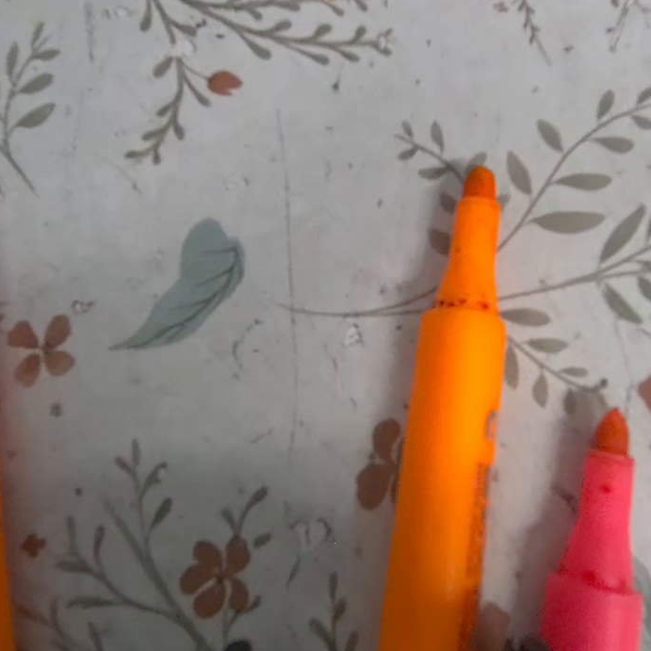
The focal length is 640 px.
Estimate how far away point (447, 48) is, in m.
0.12
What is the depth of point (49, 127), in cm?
12.1
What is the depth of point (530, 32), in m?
0.13
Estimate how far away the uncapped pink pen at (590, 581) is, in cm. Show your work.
Physical size: about 1.3 cm
Endpoints: (548, 578), (635, 586)
Size in the image = sqrt((635 - 548)^2 + (586 - 578)^2) = 87 px
Depth = focal length * physical size / size in the image = 640 * 1.3 / 87 = 9.6 cm
